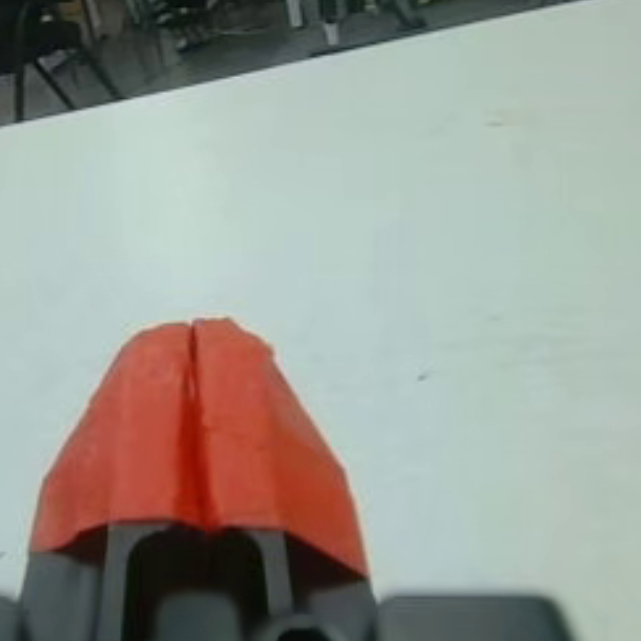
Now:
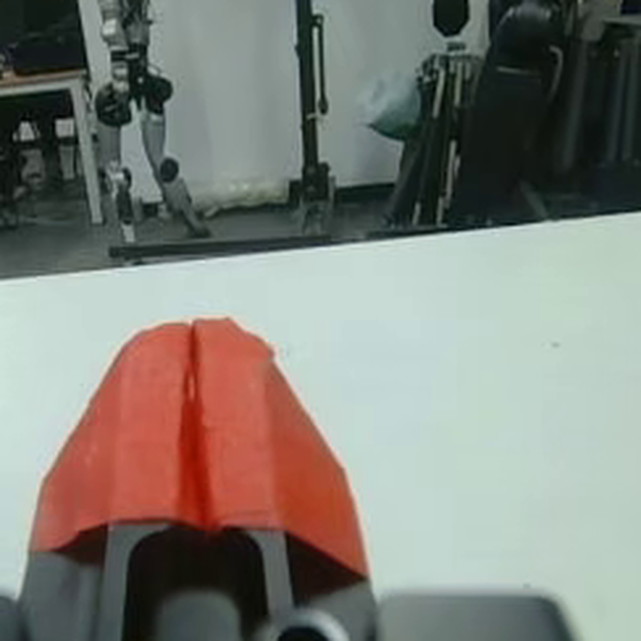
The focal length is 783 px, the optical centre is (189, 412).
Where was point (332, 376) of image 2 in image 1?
[581, 150]
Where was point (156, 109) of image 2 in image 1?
out of view
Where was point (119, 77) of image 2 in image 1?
out of view
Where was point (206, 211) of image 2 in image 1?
out of view
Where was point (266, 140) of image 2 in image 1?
out of view
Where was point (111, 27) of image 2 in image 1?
out of view
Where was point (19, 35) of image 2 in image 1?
out of view
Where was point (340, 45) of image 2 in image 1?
out of view
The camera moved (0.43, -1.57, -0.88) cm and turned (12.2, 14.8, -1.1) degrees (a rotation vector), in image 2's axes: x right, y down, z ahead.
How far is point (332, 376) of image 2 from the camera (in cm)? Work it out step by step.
In image 1: (581, 150)
Lens distortion: small
With the camera's turn undone = (581, 150) rotated by (-12.2, -14.8, 1.1) degrees = (344, 345)
Shift in y = 345 - 376 = -31 px
Pixels from centre = 345 - 412 = -67 px
Depth = (focal length · move down - pixels from centre · move ahead) / shift = (783 · (-1.57) - (-67) · (-0.88)) / (-31) = (-1229.31 - 58.96) / (-31) = -1288.27 / (-31) = 41.6 cm
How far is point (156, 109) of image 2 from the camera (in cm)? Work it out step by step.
In image 1: out of view, so can't triangulate
Depth ≈ 300.0 cm
